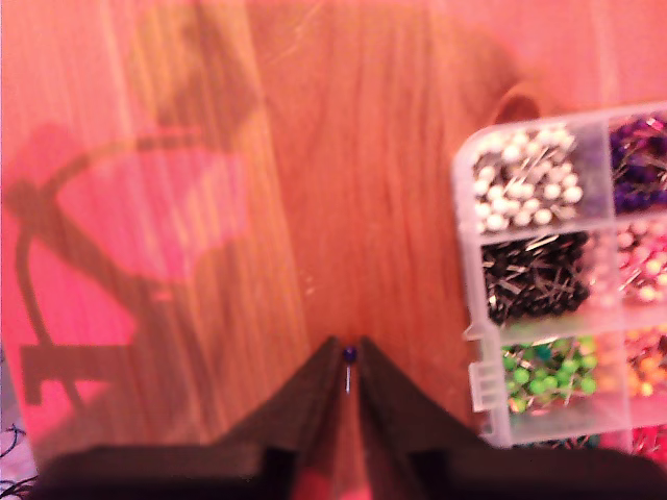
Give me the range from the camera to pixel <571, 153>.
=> Its depth is about 11.5 centimeters.
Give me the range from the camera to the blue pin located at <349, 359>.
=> Its depth is about 13.3 centimeters.
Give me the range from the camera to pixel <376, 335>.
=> Its depth is about 13.2 centimeters.
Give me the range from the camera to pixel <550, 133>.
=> Its depth is about 11.5 centimeters.
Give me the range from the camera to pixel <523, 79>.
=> Its depth is about 12.4 centimeters.
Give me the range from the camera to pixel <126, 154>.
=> Its depth is about 12.7 centimeters.
